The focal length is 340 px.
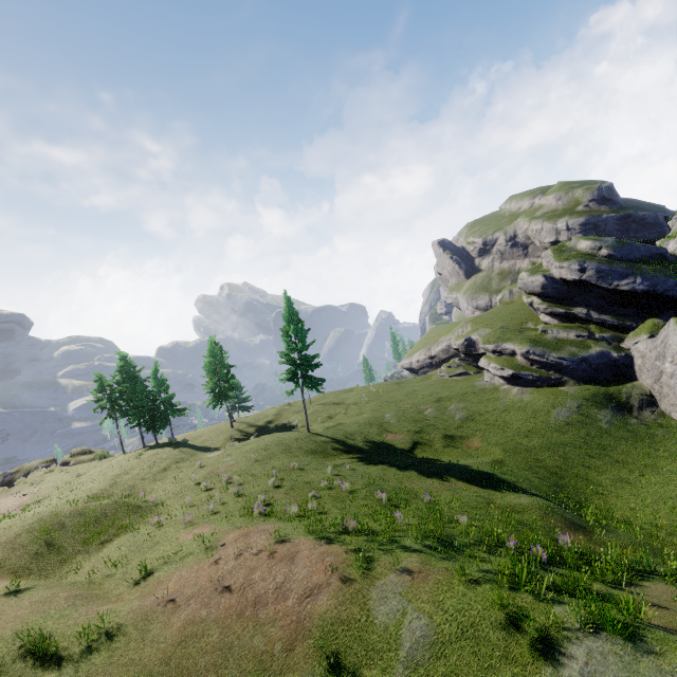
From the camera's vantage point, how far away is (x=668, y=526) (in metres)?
19.3

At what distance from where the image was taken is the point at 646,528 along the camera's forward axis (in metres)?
19.3

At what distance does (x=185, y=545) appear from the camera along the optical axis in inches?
619

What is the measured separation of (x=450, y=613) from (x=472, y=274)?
73913mm

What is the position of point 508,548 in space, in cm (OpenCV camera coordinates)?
(656, 811, 1308)

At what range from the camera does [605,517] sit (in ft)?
66.1

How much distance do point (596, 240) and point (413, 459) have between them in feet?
107

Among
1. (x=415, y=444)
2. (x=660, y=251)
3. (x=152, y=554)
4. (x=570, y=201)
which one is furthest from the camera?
(x=570, y=201)

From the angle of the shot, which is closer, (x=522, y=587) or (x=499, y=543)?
(x=522, y=587)

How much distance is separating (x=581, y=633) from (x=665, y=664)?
1.46 m

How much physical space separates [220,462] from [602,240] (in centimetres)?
4654

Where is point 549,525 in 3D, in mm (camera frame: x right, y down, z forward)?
(11378, 10066, 18250)

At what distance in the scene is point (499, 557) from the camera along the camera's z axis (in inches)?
516

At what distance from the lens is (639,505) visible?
2167 cm

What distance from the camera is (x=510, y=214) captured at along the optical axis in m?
73.4

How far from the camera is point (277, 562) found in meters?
13.1

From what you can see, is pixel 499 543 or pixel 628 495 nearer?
pixel 499 543

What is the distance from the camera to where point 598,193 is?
189ft

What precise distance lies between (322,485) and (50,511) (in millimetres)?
17217

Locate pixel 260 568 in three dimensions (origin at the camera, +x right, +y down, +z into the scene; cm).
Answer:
(-300, 888, 1306)

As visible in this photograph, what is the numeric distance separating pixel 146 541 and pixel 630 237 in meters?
72.1

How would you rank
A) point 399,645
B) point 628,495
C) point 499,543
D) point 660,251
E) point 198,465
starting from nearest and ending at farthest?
point 399,645 → point 499,543 → point 628,495 → point 198,465 → point 660,251

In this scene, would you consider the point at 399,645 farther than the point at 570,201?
No
